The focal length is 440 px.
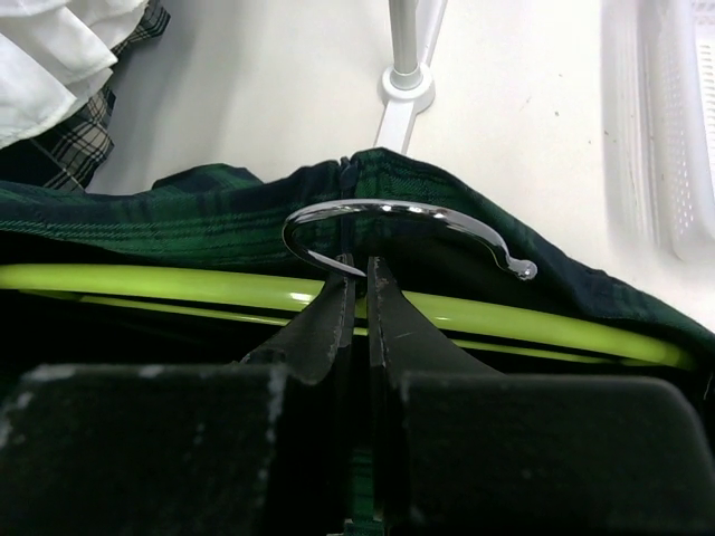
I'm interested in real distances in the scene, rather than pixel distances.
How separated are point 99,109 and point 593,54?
60.5cm

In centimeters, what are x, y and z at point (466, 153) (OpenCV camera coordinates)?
(11.9, -13.4, 50.0)

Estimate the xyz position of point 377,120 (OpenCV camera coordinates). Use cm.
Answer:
(1.8, -18.6, 53.9)

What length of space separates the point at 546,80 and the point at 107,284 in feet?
1.766

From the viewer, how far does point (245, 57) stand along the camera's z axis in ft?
2.008

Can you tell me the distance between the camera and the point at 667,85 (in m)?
0.451

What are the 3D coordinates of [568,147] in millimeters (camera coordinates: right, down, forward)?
(229, -137, 484)

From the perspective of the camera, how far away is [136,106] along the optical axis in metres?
0.597

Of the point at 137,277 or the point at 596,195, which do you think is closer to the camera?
the point at 137,277

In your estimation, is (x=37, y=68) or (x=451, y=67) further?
(x=451, y=67)

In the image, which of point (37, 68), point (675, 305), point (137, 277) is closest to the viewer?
point (137, 277)

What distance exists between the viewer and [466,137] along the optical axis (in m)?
0.509

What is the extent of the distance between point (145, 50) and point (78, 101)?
33.2 centimetres

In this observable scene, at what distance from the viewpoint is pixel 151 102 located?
59.7 centimetres

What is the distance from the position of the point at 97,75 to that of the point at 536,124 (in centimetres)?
45.2

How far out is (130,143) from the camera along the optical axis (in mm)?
573

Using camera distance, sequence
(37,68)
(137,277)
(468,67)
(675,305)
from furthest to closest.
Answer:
(468,67) → (675,305) → (37,68) → (137,277)

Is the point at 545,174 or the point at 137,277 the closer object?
the point at 137,277

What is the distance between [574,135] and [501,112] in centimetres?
8.8

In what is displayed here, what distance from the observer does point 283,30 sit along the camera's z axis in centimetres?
62.6

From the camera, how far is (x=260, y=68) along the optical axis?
601 mm

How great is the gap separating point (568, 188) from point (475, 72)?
0.657 ft

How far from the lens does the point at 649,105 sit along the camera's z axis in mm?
494
